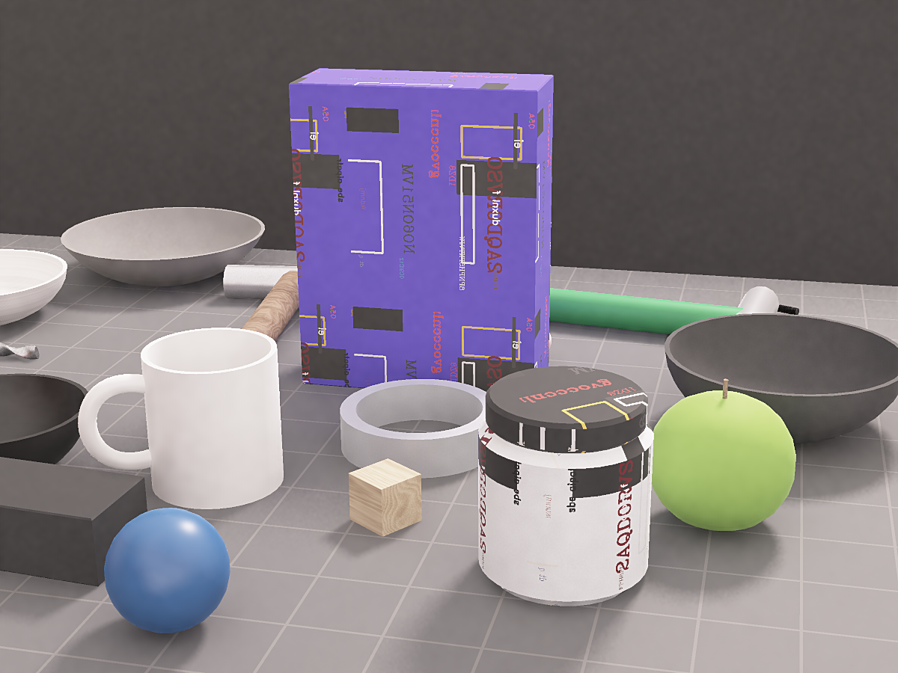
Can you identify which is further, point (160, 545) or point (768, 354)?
point (768, 354)

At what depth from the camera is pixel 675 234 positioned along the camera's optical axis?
1.422 metres

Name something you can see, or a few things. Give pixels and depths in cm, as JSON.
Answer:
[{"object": "jar", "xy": [564, 484], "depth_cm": 64.0}, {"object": "block", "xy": [385, 496], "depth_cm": 73.0}]

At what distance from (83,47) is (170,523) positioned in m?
0.995

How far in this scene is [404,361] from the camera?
92.1 centimetres

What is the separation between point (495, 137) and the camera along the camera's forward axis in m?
0.857

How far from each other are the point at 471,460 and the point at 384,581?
137 mm

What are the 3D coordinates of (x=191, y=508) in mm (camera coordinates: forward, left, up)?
(769, 141, -94)

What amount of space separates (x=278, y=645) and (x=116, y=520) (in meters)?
0.117

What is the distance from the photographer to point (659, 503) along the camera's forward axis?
770 mm

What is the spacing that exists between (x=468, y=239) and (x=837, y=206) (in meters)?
0.618

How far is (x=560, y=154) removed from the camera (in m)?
1.422

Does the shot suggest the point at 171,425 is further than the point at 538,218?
No

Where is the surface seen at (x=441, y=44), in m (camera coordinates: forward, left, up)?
(1.414, 0.007, 0.294)

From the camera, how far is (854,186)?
1365 millimetres

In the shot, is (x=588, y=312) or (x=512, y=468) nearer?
(x=512, y=468)

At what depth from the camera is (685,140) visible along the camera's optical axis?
1.389 metres

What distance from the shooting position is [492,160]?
0.863 meters
